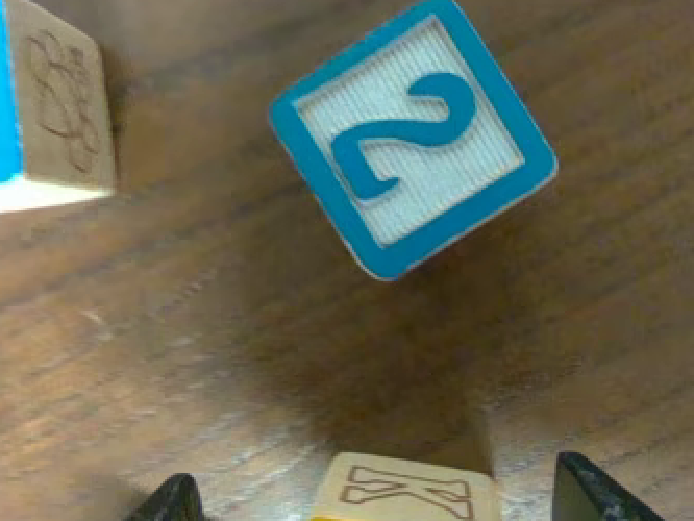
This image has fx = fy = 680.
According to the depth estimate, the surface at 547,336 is 0.121m from the camera.
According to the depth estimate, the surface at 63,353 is 0.133m from the camera.
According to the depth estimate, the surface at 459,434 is 0.123m from the camera.
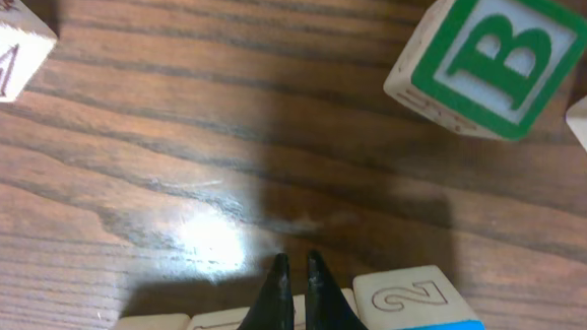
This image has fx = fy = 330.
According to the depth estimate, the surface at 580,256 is 0.111m from the camera.
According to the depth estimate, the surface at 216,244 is 0.117m from the camera.
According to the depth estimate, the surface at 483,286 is 0.114m from the camera.
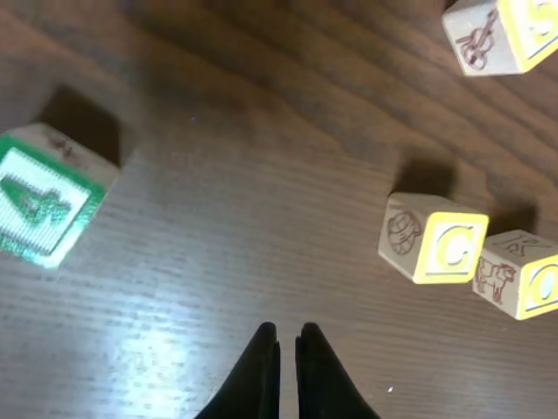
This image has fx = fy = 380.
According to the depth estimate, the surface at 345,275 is 0.176m from the camera.
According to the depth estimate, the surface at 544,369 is 0.237m from the camera.
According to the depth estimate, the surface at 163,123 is 0.136m from the camera.
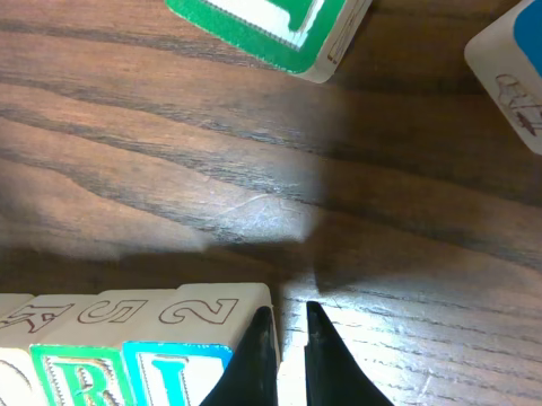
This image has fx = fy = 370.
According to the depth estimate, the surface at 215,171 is 0.104m from the camera.
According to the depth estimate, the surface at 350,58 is 0.087m from the camera.
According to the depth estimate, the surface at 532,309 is 0.092m from the camera.
